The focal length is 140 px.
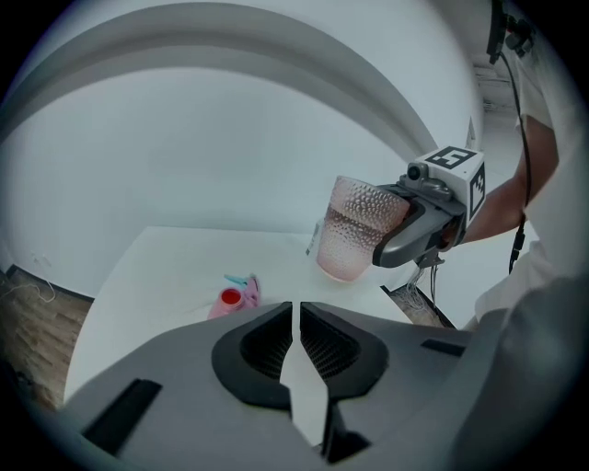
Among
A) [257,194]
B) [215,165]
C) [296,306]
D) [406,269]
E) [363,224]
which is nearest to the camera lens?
[363,224]

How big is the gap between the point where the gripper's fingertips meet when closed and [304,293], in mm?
259

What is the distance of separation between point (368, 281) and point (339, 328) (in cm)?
48.8

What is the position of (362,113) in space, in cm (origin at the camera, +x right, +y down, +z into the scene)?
(29.7, -55.2, 47.3)

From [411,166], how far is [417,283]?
2.55 metres

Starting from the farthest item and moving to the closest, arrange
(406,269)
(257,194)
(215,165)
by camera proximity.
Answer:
1. (406,269)
2. (257,194)
3. (215,165)

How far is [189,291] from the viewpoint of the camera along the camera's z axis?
0.816ft

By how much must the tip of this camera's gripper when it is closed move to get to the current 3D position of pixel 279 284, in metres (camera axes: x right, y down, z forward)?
(-0.053, 0.078, 0.242)

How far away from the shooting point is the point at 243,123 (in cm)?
37.6

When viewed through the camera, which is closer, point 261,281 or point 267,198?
point 261,281

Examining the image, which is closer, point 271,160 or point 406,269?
point 271,160

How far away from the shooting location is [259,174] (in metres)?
0.48

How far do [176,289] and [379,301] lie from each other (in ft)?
1.85

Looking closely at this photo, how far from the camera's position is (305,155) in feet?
1.65

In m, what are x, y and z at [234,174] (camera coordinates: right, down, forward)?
(-0.224, -0.220, 0.451)

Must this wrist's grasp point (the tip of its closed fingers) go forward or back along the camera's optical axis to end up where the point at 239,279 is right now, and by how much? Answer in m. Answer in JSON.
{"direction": "forward", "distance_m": 0.213}

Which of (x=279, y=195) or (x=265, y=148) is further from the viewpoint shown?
(x=279, y=195)

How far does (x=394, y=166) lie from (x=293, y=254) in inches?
31.05

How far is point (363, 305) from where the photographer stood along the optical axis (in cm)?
35.7

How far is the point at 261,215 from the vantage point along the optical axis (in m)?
0.57

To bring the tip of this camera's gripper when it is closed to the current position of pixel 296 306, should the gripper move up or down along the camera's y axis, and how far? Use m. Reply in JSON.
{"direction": "down", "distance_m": 0.116}

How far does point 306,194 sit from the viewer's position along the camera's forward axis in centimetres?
59.2

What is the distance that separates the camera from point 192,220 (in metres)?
0.47

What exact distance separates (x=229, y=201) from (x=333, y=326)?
0.54 m

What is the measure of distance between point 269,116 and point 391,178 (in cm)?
75.0

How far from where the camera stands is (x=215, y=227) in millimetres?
520

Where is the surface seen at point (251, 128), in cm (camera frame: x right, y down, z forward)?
(-15.3, -36.6, 39.3)
